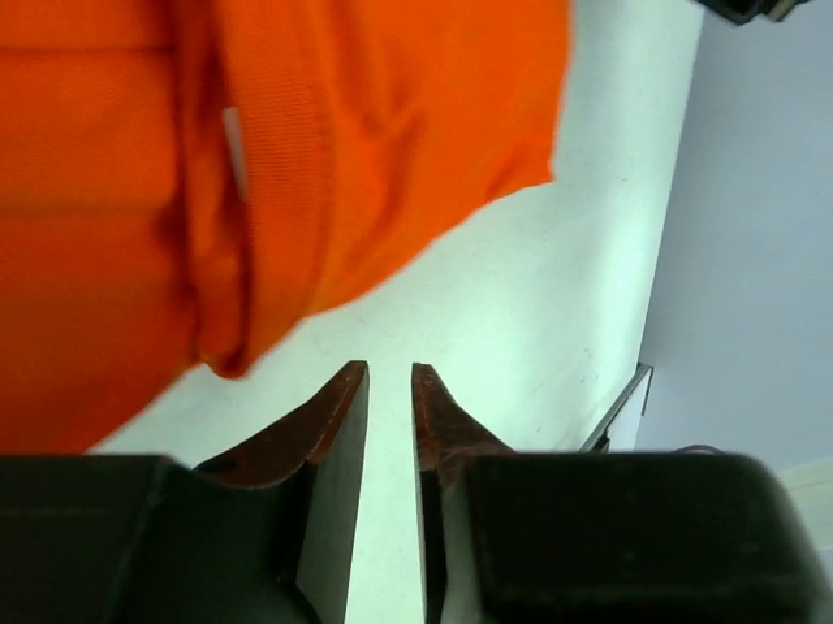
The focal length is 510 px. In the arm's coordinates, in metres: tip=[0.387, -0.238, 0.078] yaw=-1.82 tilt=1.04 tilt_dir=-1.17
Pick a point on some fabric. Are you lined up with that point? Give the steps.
Fabric: pixel (392, 116)
Going straight down, the gripper lands at: (267, 333)
Offset right in the image ≈ 0.025 m
Offset up in the image ≈ 0.071 m
Image right, in the arm's axes = (cos(yaw), sin(yaw)) = (cos(-1.82), sin(-1.82)) = (-0.247, -0.969)
Image up, in the arm's axes = (-sin(yaw), cos(yaw)) = (0.969, -0.247)
Move = offset right × image right + offset up × image up = 0.025 × (-0.247, -0.969) + 0.071 × (0.969, -0.247) = (0.063, -0.042) m
Target = tip + move = (0.387, -0.238) + (0.063, -0.042) = (0.450, -0.280) m
Length of the move = √(0.063² + (-0.042)²) = 0.076 m
Lined up (within 0.02 m)? 0.076 ≥ 0.02, so no
